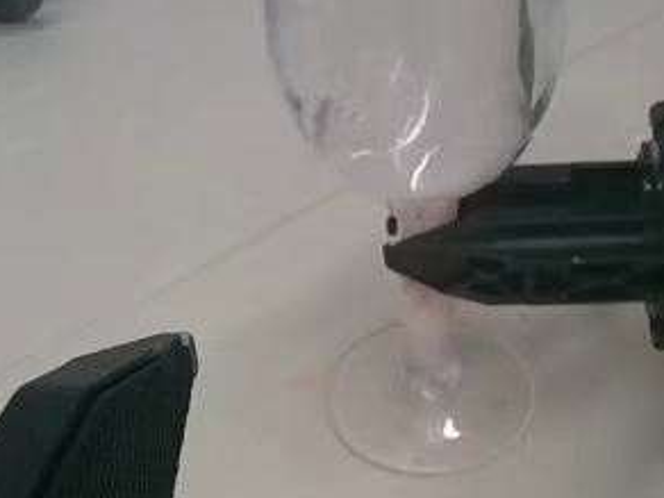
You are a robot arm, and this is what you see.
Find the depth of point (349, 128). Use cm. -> 19.8 cm
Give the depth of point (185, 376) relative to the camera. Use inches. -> 3.9 in
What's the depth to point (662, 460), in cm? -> 25.2 cm
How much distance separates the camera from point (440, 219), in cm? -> 22.4 cm
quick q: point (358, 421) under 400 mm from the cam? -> Yep
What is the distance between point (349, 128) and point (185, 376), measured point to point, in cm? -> 10.7 cm
